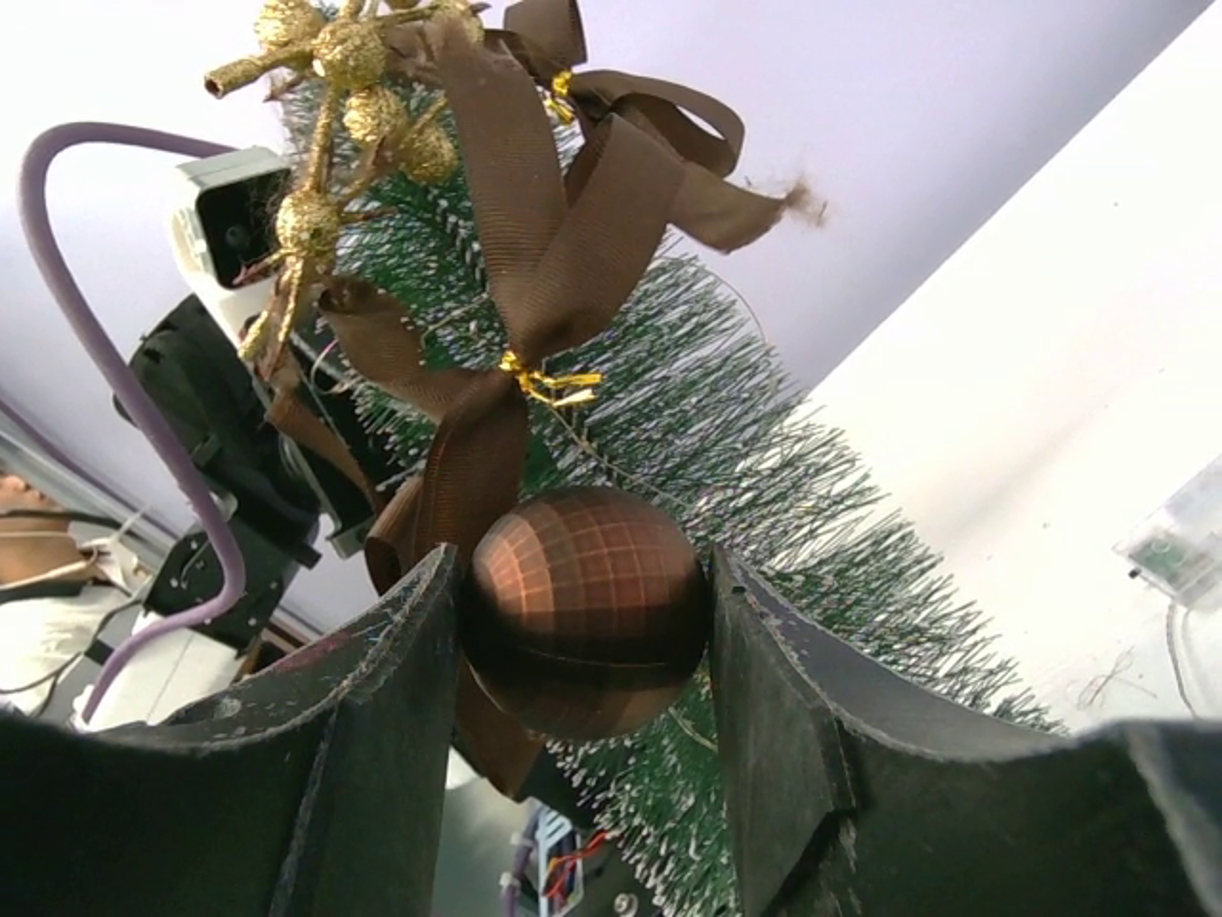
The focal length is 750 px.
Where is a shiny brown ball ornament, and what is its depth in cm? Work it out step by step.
Location: (587, 608)
Edge pixels: (586, 488), (586, 740)
Size in pixels = 740 − 488 = 252 px
Physical size ≈ 4.4 cm
Depth = focal length × physical size / size in pixels = 750 × 4.4 / 252 = 13.1 cm
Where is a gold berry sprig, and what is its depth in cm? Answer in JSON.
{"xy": [350, 50], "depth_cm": 14.4}
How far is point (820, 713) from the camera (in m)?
0.074
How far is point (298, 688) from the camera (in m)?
0.080
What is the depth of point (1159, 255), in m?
0.434
